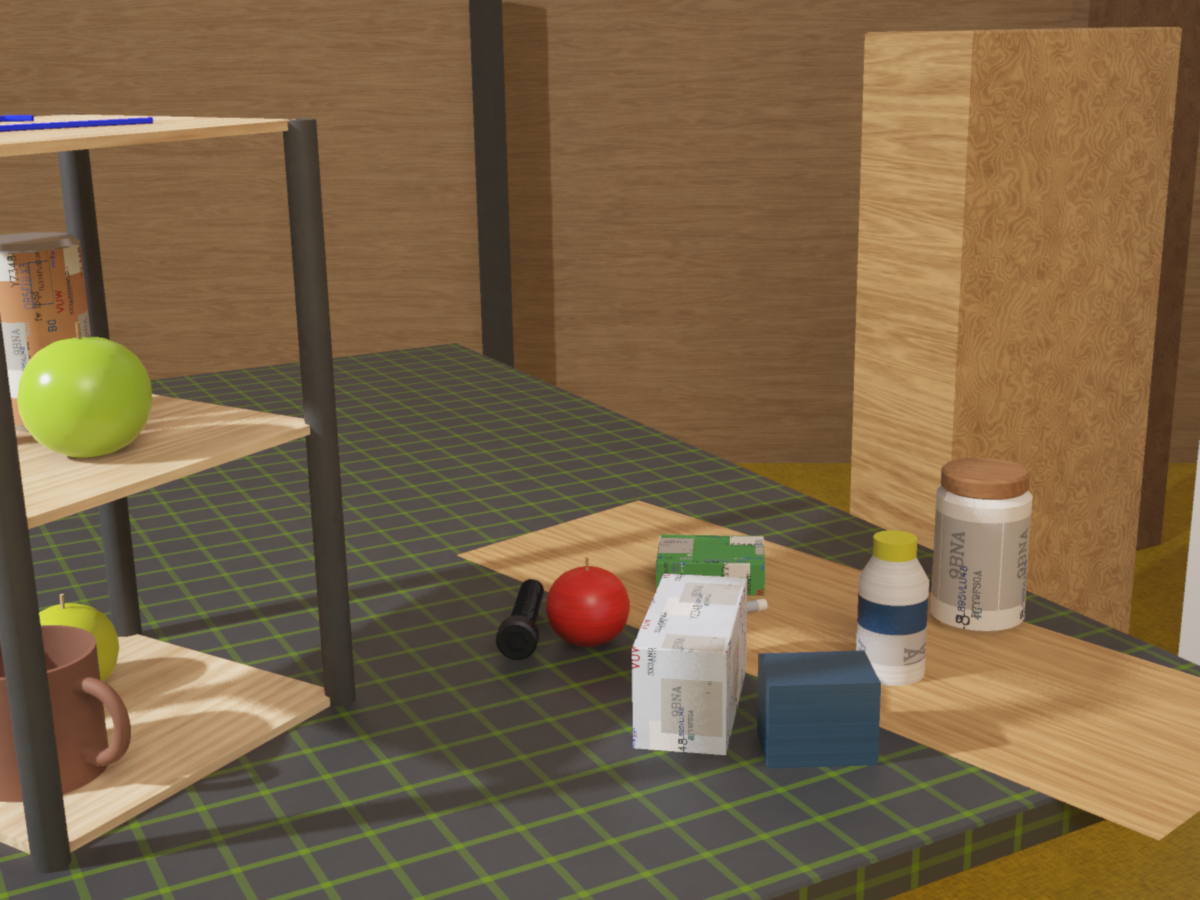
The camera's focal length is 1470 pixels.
<question>What distance is the bottle at 893,609 from the camera at?
[a] 222 cm [b] 102 cm [c] 21 cm [d] 47 cm</question>
<answer>b</answer>
<question>Let me know whether the spot at pixel 1041,613 is farther from the camera than 200 cm.
[a] Yes [b] No</question>
<answer>b</answer>
<question>Tell me how far it is between the spot at pixel 1090,490 and the block at 818,709.
[a] 1370 cm [b] 343 cm [c] 686 cm [d] 172 cm</question>
<answer>d</answer>
